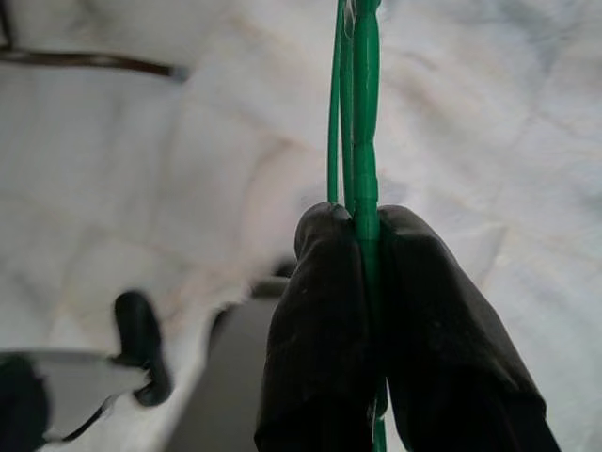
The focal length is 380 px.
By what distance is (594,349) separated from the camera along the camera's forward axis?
631 millimetres

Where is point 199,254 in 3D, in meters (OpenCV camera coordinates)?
(-0.172, 0.056, 0.642)

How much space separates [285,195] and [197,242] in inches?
6.67

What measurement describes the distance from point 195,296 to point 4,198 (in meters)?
0.44

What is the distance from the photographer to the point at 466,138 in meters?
0.63

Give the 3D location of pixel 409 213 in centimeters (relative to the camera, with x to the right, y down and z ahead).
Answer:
(2.4, -0.2, 8.4)

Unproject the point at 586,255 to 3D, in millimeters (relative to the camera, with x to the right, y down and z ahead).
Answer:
(476, 57, 632)

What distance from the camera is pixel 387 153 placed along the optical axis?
633 millimetres

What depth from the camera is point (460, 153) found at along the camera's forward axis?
633mm

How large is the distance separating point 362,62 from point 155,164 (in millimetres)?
633

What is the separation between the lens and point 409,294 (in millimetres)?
62

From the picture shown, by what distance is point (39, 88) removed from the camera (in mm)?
785

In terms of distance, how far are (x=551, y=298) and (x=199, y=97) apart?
68.2 centimetres

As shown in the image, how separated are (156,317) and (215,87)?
0.39 metres

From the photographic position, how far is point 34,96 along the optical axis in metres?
0.79

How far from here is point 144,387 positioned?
0.57 meters

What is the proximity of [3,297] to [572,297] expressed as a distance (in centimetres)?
98.2

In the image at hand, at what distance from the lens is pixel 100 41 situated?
2.418 ft
